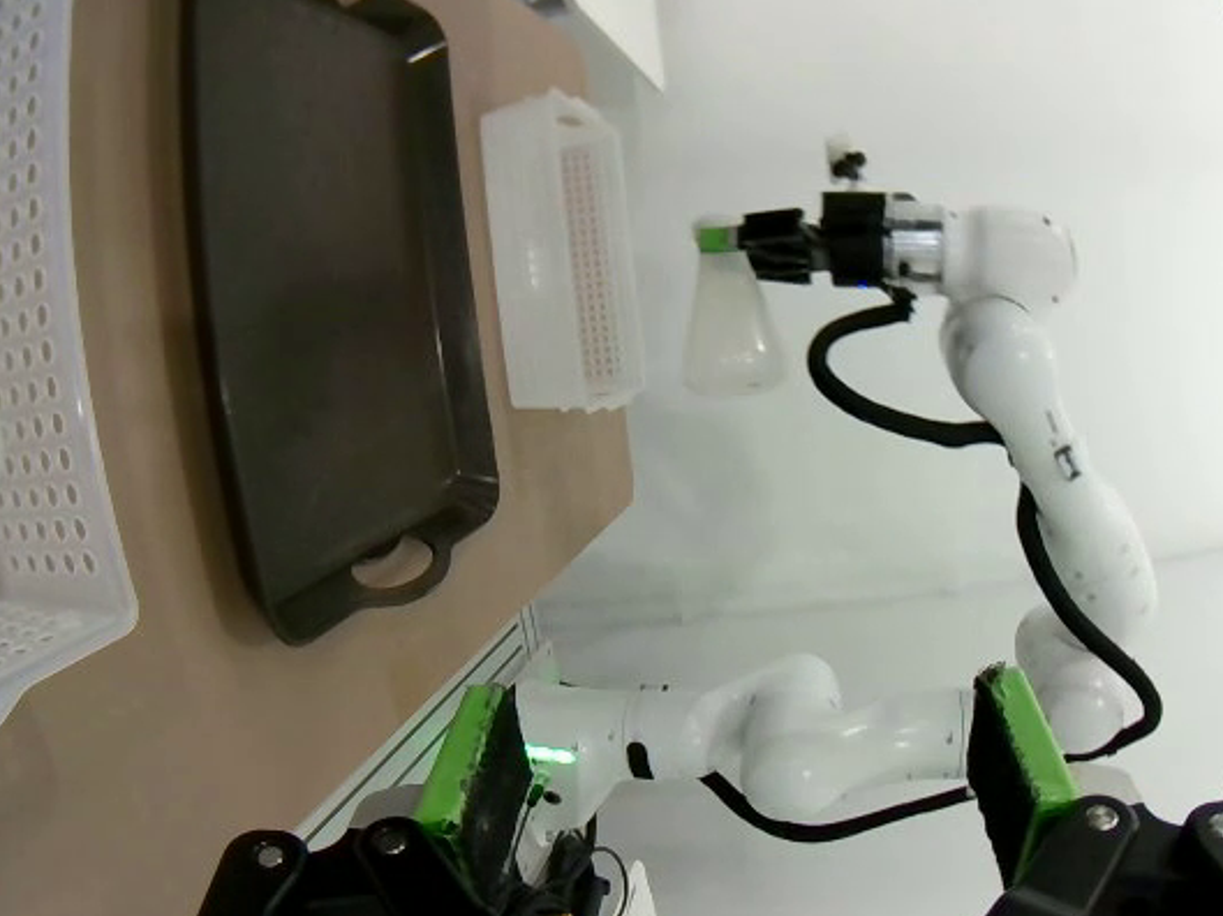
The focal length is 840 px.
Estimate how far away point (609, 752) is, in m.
0.941
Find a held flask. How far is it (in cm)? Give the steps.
Pixel: (731, 324)
Endpoints: (734, 248), (734, 396)
Size in pixels = 396 - 248 = 148 px
Physical size ≈ 13.7 cm
Depth = focal length · physical size / size in pixels = 840 · 13.7 / 148 = 77.8 cm
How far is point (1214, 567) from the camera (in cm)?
165.7
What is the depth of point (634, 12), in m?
1.295
